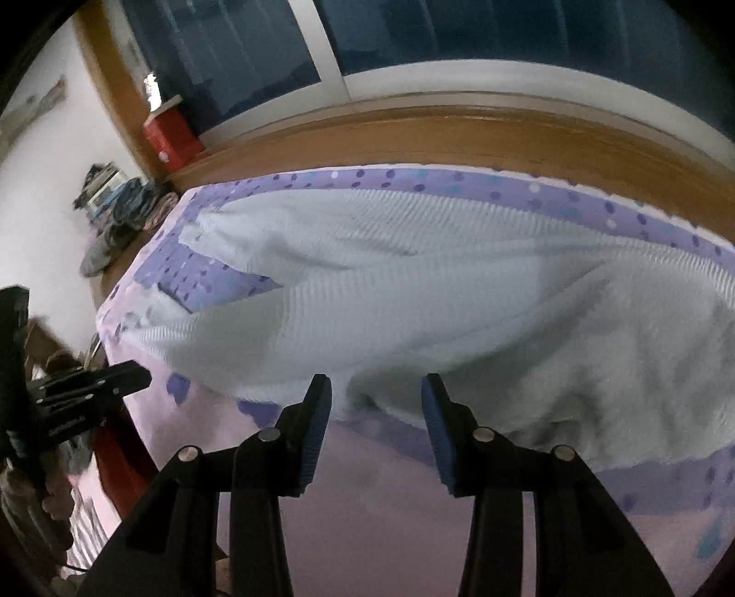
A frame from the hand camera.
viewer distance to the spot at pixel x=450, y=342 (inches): 7
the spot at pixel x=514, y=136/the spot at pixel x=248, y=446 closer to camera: spot at pixel x=248, y=446
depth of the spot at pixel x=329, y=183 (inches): 14
